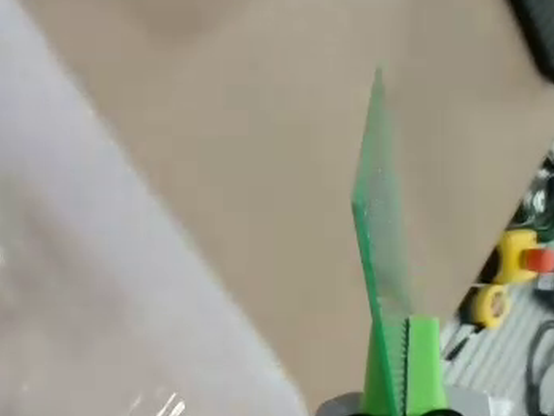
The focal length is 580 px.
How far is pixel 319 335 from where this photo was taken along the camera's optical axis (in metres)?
0.448

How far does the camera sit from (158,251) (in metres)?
0.269

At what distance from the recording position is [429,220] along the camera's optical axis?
531 mm

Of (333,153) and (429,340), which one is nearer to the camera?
(429,340)

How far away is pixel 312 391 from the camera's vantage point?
0.443 metres

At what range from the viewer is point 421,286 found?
523 millimetres

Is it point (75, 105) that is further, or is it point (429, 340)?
point (75, 105)

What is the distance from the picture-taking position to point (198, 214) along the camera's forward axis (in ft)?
1.262

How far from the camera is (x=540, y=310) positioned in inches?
36.42

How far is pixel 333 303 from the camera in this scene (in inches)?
18.01

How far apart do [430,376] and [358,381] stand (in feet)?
1.218

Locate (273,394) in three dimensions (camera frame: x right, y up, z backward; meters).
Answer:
(-0.004, -0.101, -0.302)

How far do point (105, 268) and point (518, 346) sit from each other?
0.763 m

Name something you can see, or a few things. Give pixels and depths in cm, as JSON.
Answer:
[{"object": "translucent box wall", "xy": [18, 284], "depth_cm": 31.0}]

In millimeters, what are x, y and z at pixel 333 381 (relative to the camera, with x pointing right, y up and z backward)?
(44, -141, -455)

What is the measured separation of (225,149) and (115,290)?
0.123 metres

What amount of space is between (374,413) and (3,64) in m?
0.222

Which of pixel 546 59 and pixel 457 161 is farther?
pixel 546 59
